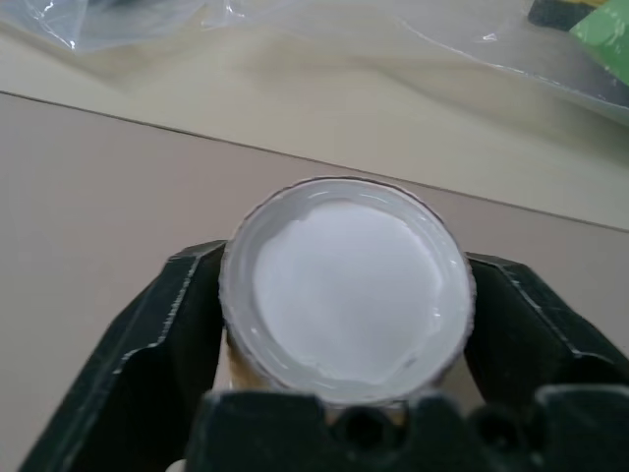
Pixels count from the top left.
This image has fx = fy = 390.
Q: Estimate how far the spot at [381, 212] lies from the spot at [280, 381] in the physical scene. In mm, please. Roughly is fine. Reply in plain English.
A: Going straight from the spot at [280, 381] to the spot at [381, 212] covers 43mm.
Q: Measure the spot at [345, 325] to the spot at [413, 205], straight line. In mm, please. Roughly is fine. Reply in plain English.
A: The Euclidean distance from the spot at [345, 325] to the spot at [413, 205] measures 31mm.
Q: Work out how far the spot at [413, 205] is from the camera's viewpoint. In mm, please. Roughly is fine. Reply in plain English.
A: The estimated depth of the spot at [413, 205] from the camera is 87mm.
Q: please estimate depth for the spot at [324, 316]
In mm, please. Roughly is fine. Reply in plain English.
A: Relative to the camera, the spot at [324, 316] sits at a depth of 77mm.
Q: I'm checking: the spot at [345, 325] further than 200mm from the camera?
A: No.
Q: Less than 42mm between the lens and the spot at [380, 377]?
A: No.
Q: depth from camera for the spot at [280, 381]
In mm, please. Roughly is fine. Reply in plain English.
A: The spot at [280, 381] is at a depth of 70mm.
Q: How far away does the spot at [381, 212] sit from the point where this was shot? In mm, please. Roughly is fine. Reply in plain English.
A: The distance between the lens and the spot at [381, 212] is 89mm.
